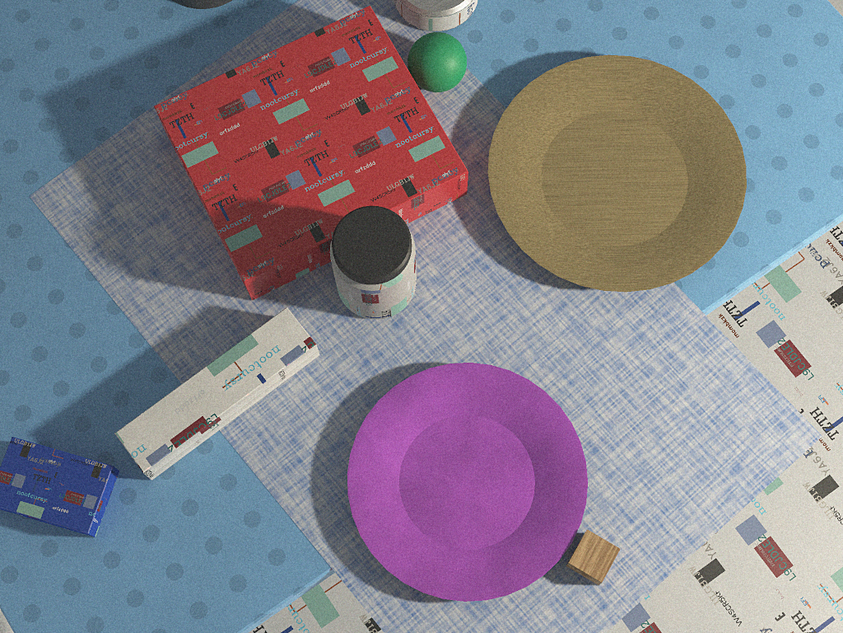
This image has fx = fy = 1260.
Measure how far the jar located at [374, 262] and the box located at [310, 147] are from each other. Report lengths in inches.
Straight-line distance, the jar located at [374, 262] to the box located at [310, 147]: 6.1 inches.
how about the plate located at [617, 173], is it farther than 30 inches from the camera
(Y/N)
Y
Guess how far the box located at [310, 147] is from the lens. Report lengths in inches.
From where the picture was taken, the box located at [310, 147] is about 45.2 inches away.
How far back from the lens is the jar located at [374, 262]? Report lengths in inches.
The range from the camera to the jar located at [374, 262] is 41.6 inches.
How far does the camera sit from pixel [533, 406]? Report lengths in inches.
Pixel [533, 406] has a depth from the camera of 43.8 inches.
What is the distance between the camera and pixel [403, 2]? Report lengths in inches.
The z-distance from the camera to pixel [403, 2] is 47.9 inches.
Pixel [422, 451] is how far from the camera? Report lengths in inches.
As far as I can tell, pixel [422, 451] is 43.7 inches from the camera.
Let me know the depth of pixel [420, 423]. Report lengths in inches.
Measured from the camera, pixel [420, 423] is 43.9 inches away.
